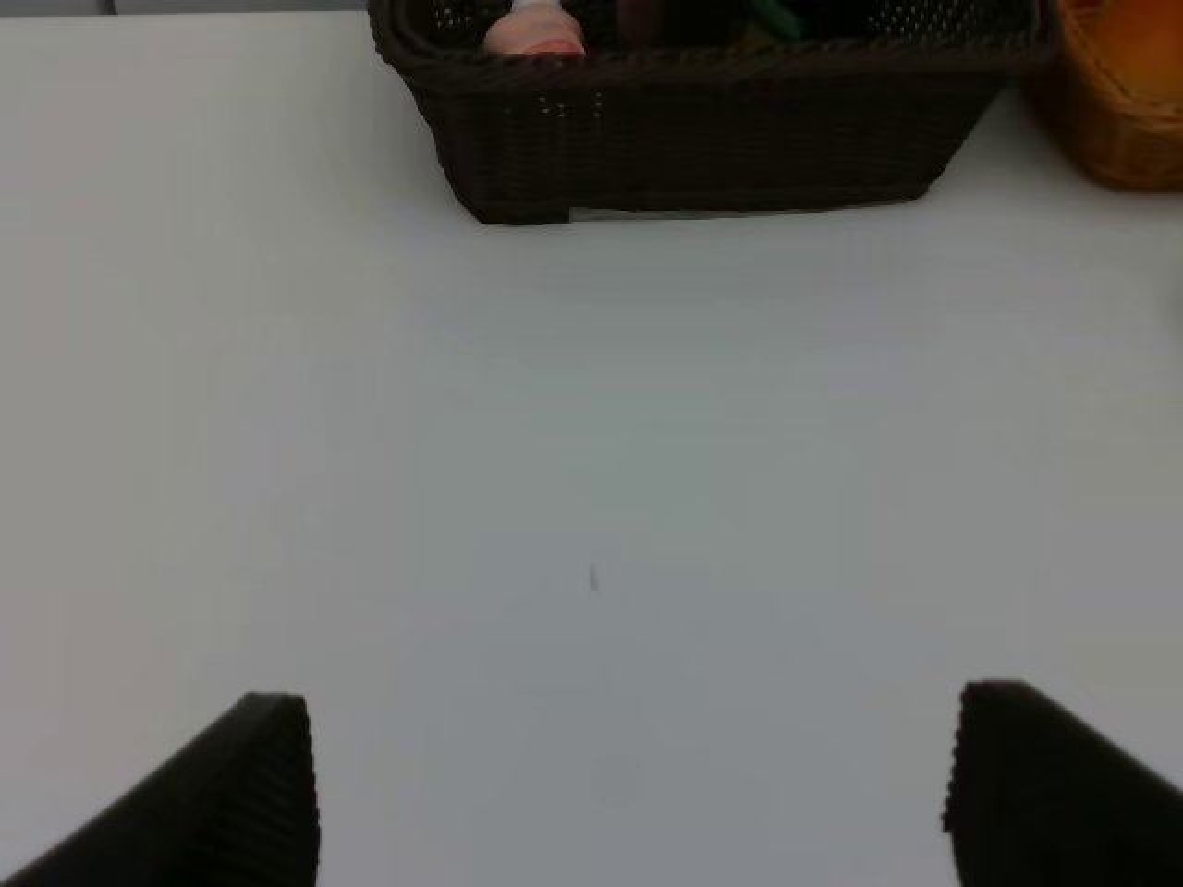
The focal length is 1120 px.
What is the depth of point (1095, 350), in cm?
54.0
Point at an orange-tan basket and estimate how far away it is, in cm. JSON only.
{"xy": [1121, 93], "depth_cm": 55.4}
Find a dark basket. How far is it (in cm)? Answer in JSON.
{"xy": [684, 137], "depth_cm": 51.1}
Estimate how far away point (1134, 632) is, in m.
0.446
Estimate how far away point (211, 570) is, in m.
0.433
